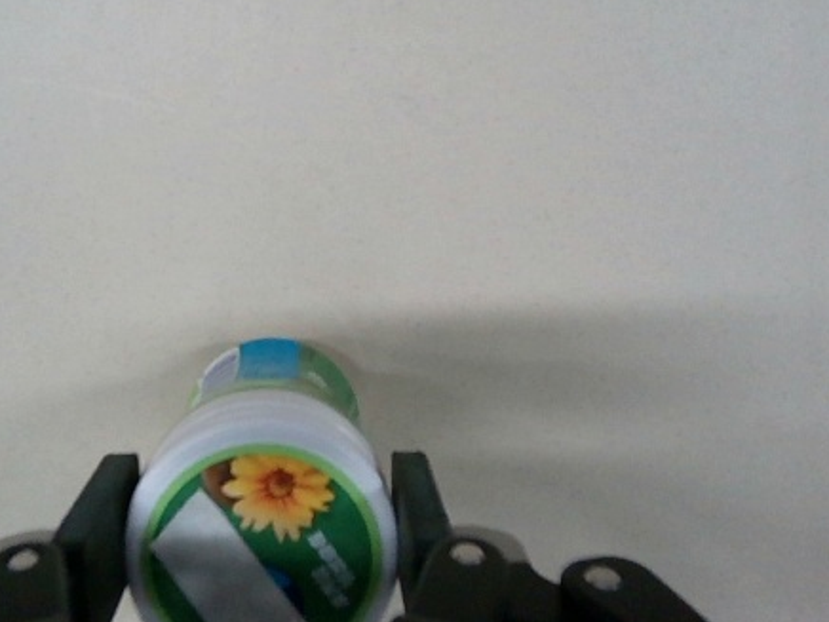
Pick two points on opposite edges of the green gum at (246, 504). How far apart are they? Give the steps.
Physical span ≈ 5.2 cm
Edges: (157, 452), (390, 589)
Span in pixels = √((390 - 157)² + (589 - 452)²) = 270 px
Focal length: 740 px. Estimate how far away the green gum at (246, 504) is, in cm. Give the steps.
Distance = focal length · physical span / span in pixels = 740 · 5.2 / 270 = 14.3 cm
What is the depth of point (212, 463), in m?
0.139
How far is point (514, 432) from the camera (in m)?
0.233
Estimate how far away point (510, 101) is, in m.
0.229
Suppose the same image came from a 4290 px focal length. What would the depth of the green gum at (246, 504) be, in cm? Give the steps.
Distance = focal length · physical span / span in pixels = 4290 · 5.2 / 270 = 82.6 cm
